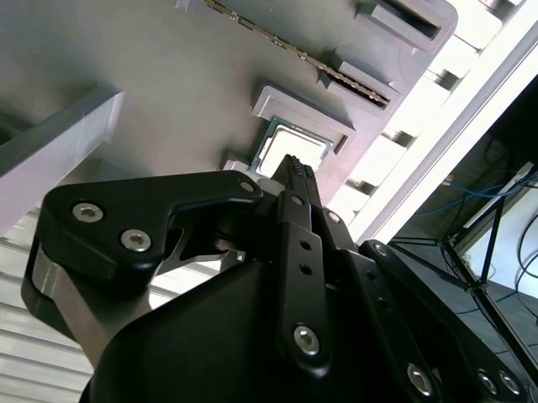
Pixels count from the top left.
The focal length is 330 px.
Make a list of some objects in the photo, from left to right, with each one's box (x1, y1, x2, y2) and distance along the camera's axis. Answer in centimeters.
gray metal bracket: [0, 86, 124, 235]; 11.9 cm
gray metal bracket: [252, 84, 356, 144]; 17.5 cm
gray metal bracket: [320, 52, 403, 120]; 16.4 cm
gray metal bracket: [356, 0, 457, 54]; 14.8 cm
black metal frame: [388, 196, 538, 386]; 104.6 cm

